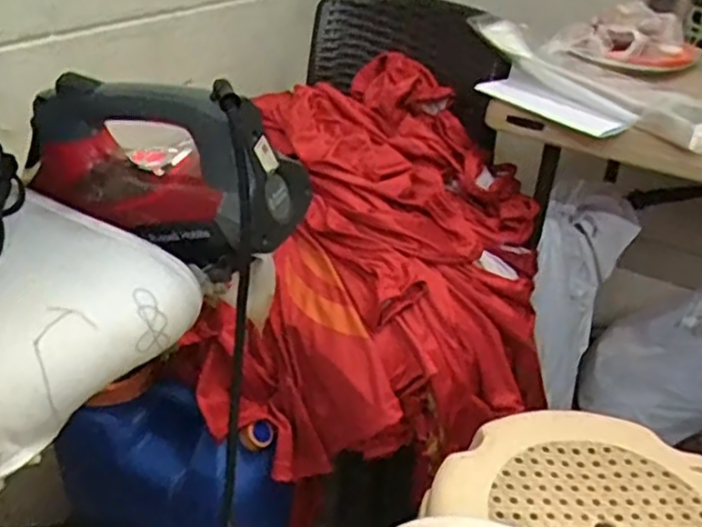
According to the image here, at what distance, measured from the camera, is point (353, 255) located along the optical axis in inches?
35.11

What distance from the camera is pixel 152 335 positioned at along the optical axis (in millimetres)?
494

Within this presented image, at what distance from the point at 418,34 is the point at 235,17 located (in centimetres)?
31.0

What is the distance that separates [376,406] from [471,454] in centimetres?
16.5

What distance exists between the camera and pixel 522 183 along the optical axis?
1.109 m

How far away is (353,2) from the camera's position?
1.169 metres

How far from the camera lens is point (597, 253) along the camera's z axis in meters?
1.214

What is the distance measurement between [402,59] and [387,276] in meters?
0.439

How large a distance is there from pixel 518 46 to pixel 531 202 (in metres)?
0.225

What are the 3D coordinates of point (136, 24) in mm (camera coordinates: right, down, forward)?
(-312, -348, 1011)

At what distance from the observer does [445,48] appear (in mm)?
1104

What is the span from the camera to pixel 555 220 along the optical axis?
1.131 meters

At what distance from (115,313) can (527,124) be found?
2.139ft

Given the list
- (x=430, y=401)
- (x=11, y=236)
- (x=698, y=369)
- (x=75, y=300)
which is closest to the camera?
(x=75, y=300)

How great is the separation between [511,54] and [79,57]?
0.612 metres

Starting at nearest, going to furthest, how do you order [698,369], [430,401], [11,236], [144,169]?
1. [11,236]
2. [144,169]
3. [430,401]
4. [698,369]

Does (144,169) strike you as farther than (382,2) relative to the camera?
No

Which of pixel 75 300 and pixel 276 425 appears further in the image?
pixel 276 425

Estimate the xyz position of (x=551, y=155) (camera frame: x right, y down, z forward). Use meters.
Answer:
(0.288, -0.155, 0.996)

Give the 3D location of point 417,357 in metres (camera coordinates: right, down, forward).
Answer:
(0.082, 0.115, 0.850)

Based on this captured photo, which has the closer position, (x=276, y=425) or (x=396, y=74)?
(x=276, y=425)

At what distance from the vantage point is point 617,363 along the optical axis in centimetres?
138.3

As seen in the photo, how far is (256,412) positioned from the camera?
0.874 m
